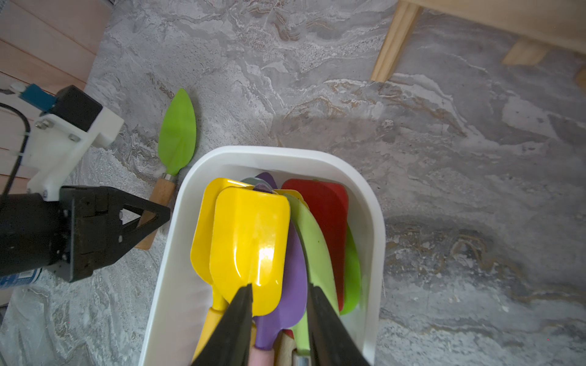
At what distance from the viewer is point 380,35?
0.660 ft

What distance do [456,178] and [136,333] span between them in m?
0.378

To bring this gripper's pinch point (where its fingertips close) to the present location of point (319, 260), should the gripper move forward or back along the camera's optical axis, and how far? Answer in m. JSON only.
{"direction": "forward", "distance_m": 0.034}

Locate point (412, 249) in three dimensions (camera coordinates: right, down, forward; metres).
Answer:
(0.103, 0.051, 0.161)

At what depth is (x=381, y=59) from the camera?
0.173 meters

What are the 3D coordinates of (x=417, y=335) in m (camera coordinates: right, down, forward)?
(0.100, 0.107, 0.150)

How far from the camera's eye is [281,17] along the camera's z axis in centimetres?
25.5

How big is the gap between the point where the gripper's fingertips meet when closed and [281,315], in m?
0.052

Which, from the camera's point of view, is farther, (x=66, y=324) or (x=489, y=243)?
(x=66, y=324)

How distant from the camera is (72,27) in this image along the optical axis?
17.90 inches

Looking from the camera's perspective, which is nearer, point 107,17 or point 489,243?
point 489,243

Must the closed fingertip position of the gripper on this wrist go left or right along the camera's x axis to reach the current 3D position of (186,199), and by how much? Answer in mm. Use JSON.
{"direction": "left", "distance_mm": 84}

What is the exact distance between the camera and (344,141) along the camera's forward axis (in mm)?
197

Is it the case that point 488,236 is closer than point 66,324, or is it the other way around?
point 488,236

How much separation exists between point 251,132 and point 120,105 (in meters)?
0.293

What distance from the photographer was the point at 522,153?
5.71 inches

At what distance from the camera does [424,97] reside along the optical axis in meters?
0.176

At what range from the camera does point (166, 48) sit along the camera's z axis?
34.3 cm

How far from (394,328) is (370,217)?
100 mm

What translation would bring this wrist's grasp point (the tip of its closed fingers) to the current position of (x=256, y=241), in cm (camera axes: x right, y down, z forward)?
(-1.6, -1.6, 3.0)

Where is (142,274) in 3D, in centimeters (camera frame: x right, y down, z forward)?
(-18.3, 11.7, 27.1)

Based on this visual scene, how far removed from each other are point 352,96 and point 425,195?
0.347 feet

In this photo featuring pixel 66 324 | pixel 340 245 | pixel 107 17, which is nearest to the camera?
pixel 340 245

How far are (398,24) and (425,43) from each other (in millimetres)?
57

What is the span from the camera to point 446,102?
16.9 centimetres

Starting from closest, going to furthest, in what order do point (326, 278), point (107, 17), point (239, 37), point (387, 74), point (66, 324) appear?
point (326, 278), point (387, 74), point (239, 37), point (66, 324), point (107, 17)

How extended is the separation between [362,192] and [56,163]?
0.236m
